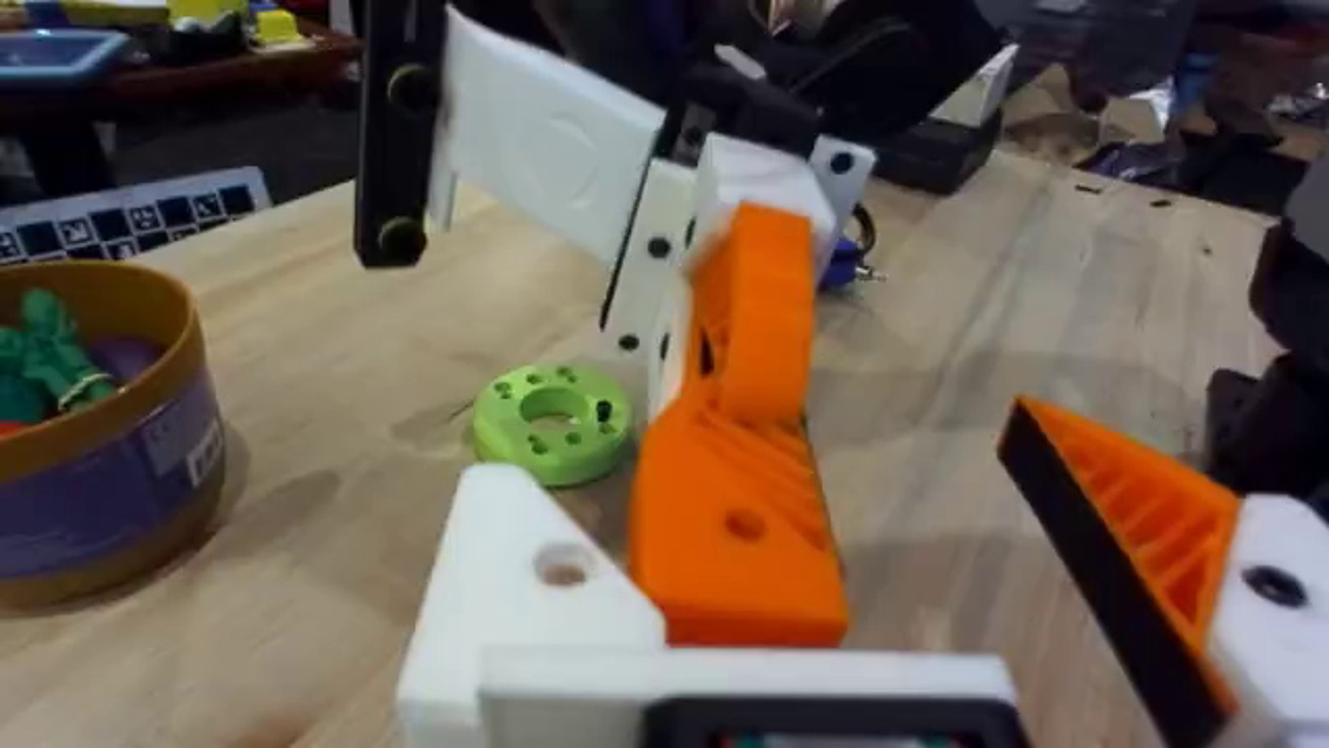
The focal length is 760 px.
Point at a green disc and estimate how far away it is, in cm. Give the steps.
Pixel: (551, 408)
Opposite edges: (474, 425), (630, 425)
Apparent size = 630 - 474 = 156 px
True size ≈ 8.3 cm
Depth = focal length × true size / apparent size = 760 × 8.3 / 156 = 40.4 cm
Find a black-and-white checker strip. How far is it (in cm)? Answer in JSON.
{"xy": [113, 225], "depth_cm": 135.7}
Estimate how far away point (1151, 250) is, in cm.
68.8
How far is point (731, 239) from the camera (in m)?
0.183
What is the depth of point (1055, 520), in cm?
17.1
